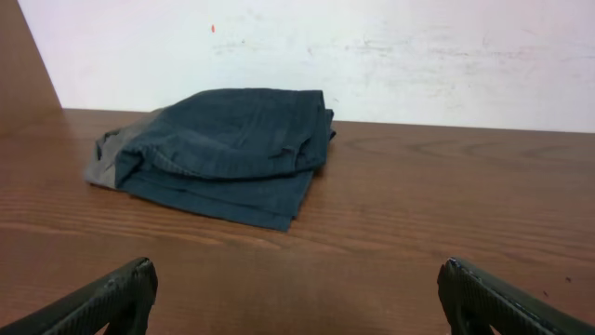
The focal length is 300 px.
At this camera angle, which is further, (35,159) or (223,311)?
(35,159)

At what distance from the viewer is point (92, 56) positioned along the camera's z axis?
1.823 feet

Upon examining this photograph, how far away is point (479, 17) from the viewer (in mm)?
488

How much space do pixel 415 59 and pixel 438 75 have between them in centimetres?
5.5

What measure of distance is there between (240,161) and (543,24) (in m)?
0.536

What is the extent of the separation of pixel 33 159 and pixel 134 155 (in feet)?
0.741

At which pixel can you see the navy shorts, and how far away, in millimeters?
(228, 148), 387 millimeters

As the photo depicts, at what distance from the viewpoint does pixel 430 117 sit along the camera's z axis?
0.582 meters

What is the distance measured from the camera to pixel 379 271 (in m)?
0.296

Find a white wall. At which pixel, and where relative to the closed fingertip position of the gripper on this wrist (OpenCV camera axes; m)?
[373,46], offset (0.128, -0.242, 0.424)

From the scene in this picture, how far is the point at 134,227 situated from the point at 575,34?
2.360 feet

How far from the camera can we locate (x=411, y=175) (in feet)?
1.454

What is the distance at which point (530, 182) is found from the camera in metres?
0.433

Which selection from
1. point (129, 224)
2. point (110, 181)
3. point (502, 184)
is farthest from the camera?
point (502, 184)

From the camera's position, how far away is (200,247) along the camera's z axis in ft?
1.036

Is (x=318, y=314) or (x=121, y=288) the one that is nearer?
(x=121, y=288)

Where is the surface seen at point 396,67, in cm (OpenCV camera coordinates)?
(17.3, -17.9, 53.6)

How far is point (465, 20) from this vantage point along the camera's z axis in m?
0.492

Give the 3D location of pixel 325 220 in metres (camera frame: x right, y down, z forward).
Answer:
(0.031, 0.061, 0.356)

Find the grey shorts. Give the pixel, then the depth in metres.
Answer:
(106, 160), 0.400 metres
